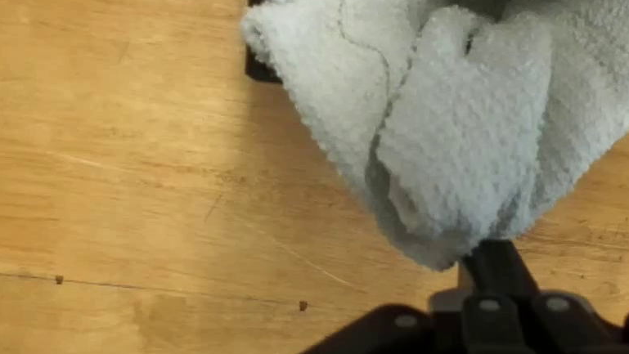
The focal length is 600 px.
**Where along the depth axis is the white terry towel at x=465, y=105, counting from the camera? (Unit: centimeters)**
15.5 centimeters, roughly.

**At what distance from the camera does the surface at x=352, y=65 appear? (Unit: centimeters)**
16.7 centimeters from the camera.

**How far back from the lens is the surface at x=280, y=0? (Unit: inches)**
6.4 inches.

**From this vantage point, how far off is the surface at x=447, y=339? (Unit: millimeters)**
I'd estimate 120 millimeters.

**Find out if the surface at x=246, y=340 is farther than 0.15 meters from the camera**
Yes.

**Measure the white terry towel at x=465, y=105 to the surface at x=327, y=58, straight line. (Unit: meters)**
Estimated: 0.040 meters.

